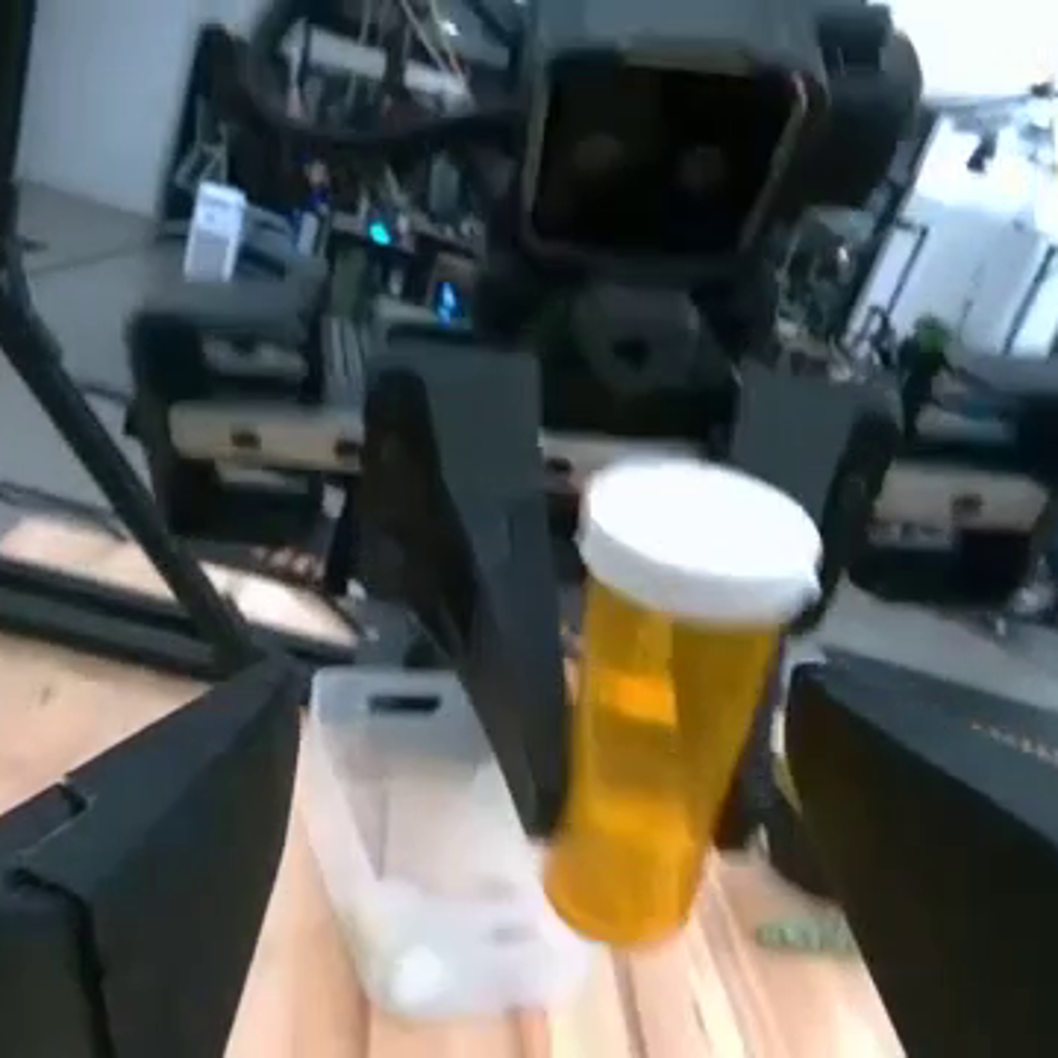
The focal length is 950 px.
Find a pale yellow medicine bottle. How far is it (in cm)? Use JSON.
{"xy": [697, 542], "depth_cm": 10.5}
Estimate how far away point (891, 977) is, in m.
0.09
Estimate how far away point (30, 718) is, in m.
0.58
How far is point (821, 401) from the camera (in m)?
0.16
